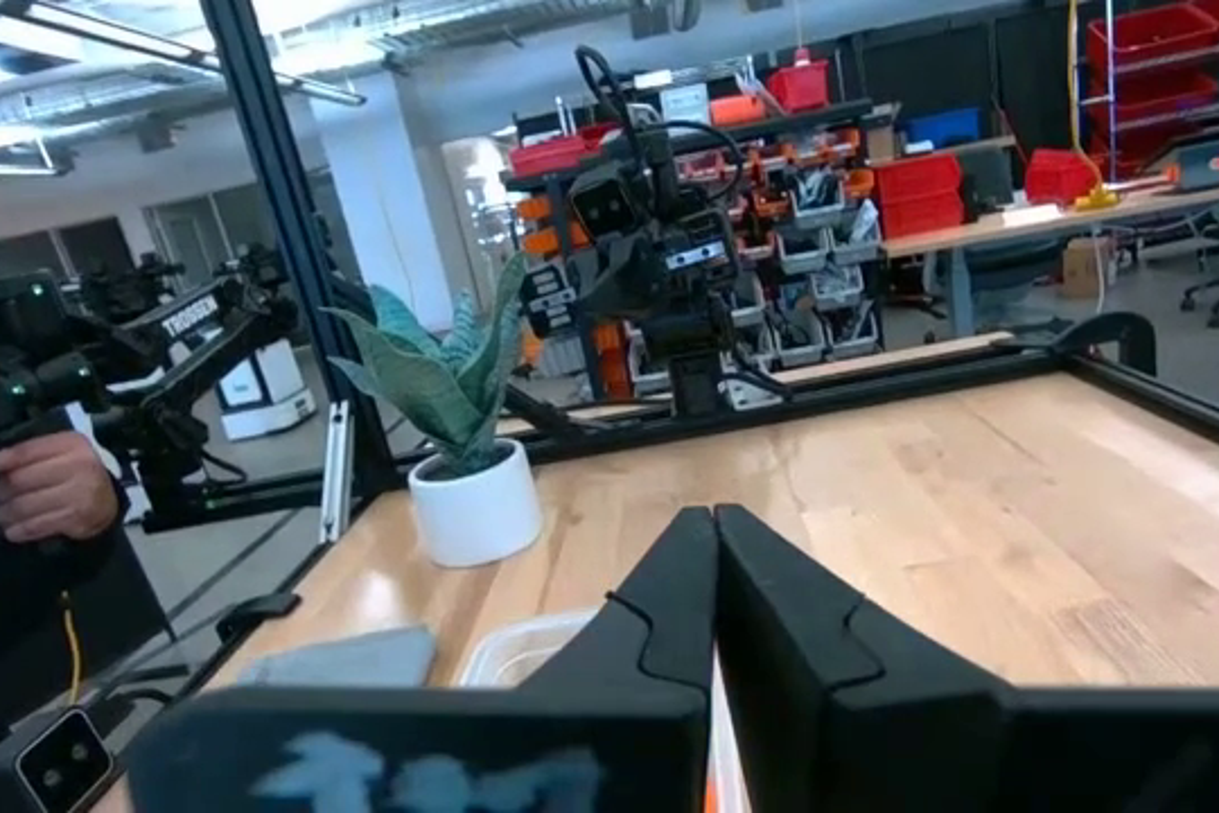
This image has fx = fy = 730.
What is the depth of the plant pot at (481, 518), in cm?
57.4
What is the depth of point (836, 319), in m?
2.275
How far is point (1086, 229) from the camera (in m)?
2.173
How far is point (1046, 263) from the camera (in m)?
2.798
